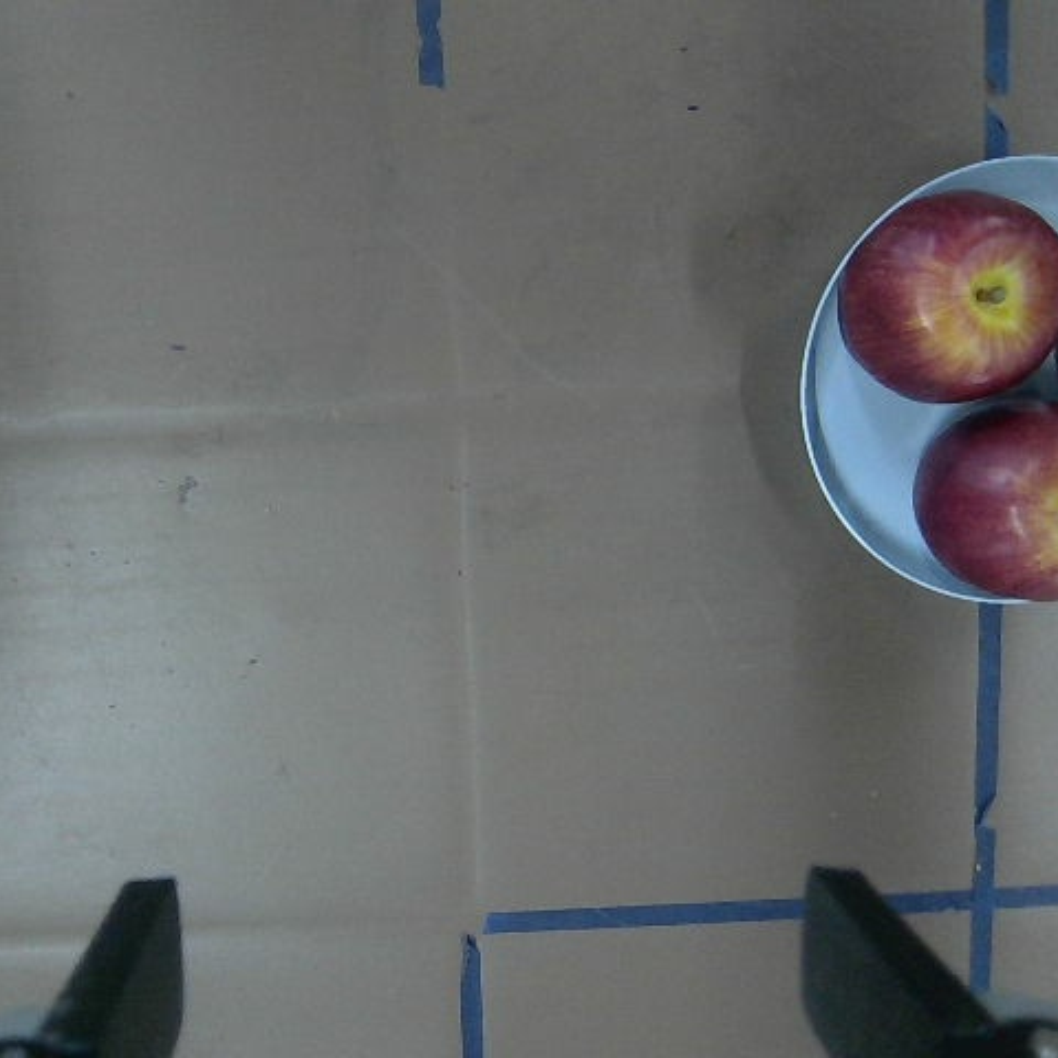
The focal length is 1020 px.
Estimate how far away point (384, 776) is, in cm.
46.3
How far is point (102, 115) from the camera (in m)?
0.424
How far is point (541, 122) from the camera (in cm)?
42.4
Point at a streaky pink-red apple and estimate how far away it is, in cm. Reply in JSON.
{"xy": [957, 296], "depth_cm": 36.3}
